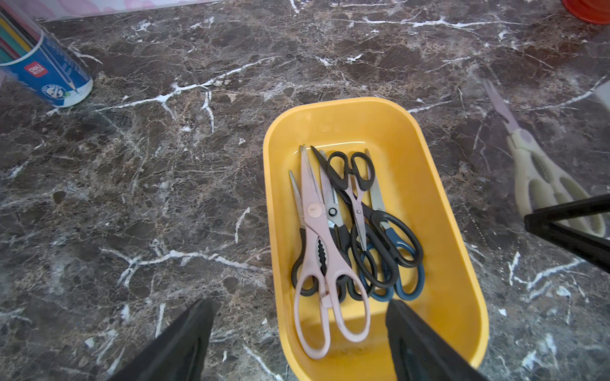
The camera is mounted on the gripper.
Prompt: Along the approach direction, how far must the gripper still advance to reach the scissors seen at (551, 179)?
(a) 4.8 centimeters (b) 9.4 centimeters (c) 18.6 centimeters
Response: c

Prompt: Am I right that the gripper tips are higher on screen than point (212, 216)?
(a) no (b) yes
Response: a

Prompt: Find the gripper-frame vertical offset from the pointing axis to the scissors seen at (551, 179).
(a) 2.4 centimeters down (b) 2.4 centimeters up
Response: a

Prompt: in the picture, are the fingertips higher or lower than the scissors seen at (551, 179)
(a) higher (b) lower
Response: b

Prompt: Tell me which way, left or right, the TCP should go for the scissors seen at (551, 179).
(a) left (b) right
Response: b

